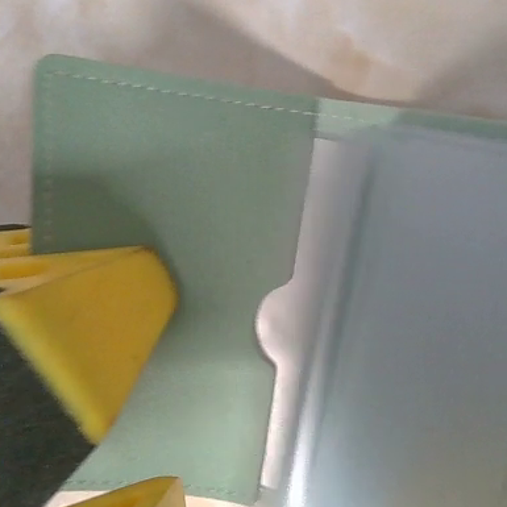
Q: Give the vertical distance between the gripper's pointing direction and the grey-green folding card holder near (186, 167) in the hand-mounted camera view. [cm] No need to be exact.
A: Up: 5 cm.
Q: How far does the TCP still need to travel forward to reach the level of the grey-green folding card holder near (186, 167) in cm? No need to be exact.
A: 5 cm.
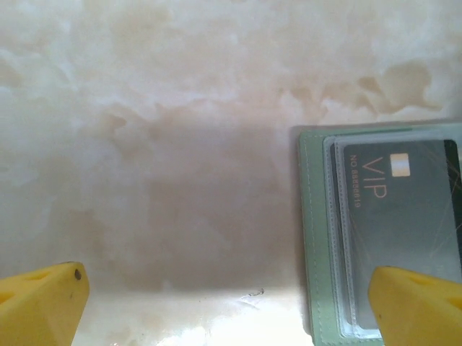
Q: Give the vertical distance between the gripper's pointing direction and the grey-green folding card holder near (376, 183) in the hand-mounted camera view. [cm] No need to be exact.
A: Up: 1 cm.
Q: How far does the TCP still need to travel forward to reach the level of the grey-green folding card holder near (376, 183) in cm? No need to be exact.
A: 5 cm.
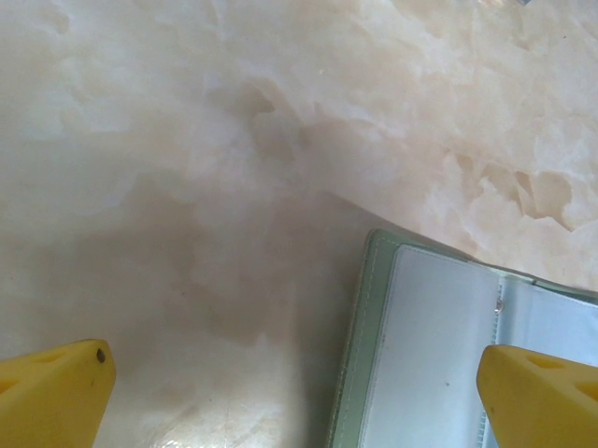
Q: How far does the TCP still need to travel forward to reach the level of the grey-green folding card holder near (433, 305) in cm? No need to be exact.
A: 4 cm.
